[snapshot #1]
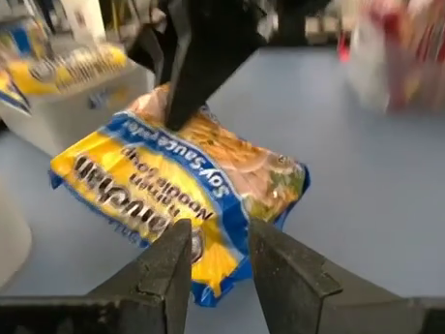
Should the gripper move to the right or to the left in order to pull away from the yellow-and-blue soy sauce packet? right
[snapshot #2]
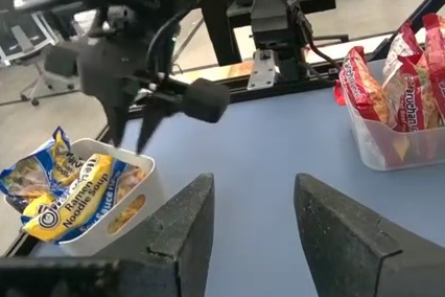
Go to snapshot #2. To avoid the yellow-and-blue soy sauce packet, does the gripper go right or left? right
